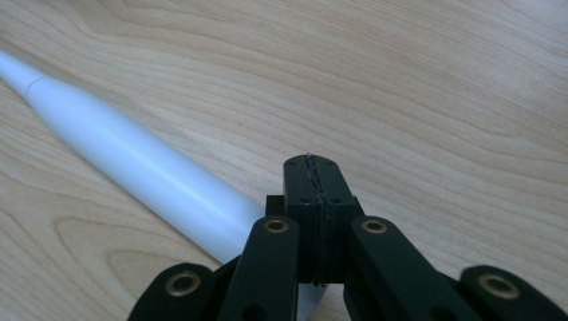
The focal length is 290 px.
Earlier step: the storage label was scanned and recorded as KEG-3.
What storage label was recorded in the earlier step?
The recorded storage label was KEG-3.
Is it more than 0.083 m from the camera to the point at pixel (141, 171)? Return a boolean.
true
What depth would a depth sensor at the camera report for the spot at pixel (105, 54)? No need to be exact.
Close to 0.16 m.
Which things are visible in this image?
Black gripper, pale tapered object, wood-grain surface
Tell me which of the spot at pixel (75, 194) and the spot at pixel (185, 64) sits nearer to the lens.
Going with the spot at pixel (75, 194).
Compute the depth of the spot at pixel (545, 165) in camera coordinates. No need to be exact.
Around 0.13 m.
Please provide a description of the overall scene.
A smooth, pale object with a tapered end lies diagonally on a light wood-grain surface. A black gripper with its jaws together extends into view from the bottom and covers part of the object.
